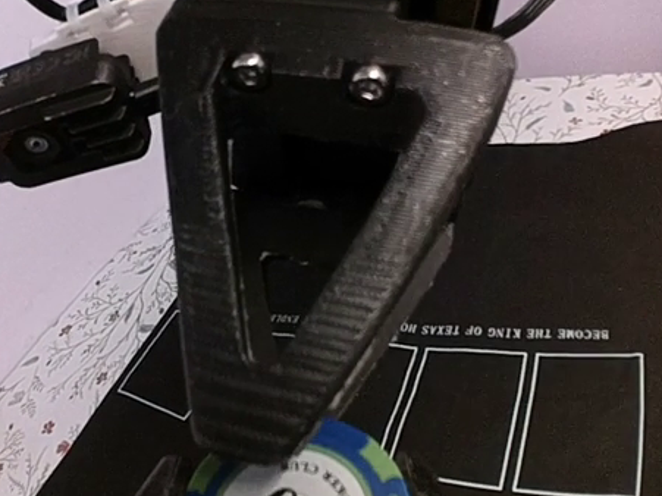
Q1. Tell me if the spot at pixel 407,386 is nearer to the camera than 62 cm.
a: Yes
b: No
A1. a

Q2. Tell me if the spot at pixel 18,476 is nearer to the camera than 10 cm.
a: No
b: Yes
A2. a

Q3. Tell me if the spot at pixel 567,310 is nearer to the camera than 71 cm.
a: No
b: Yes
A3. b

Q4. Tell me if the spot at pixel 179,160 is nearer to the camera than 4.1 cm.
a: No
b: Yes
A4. a

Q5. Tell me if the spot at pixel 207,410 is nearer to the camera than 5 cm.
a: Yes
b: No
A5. b

